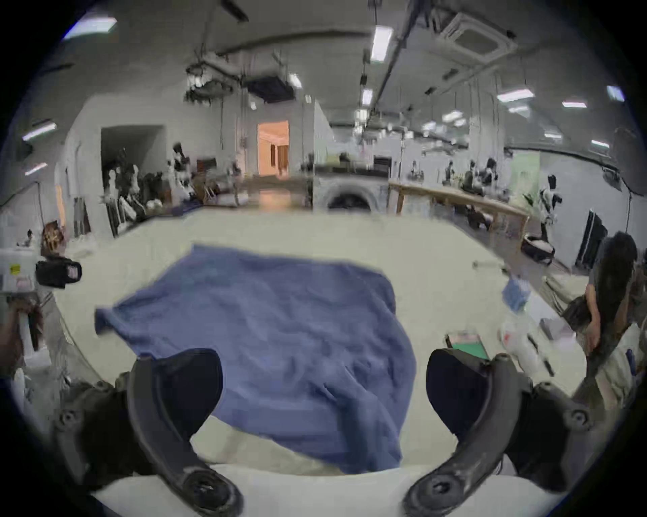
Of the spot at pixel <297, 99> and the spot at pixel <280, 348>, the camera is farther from the spot at pixel <297, 99>.
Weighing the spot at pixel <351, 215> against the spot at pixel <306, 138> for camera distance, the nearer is the spot at pixel <351, 215>.
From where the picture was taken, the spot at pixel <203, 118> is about 155.7 inches away.
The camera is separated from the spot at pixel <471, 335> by 10.9 inches.
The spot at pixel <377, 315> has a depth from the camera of 12.2 inches.
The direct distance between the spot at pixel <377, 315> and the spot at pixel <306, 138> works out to 254.8 inches.
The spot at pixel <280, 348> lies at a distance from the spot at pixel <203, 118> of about 263.6 inches.
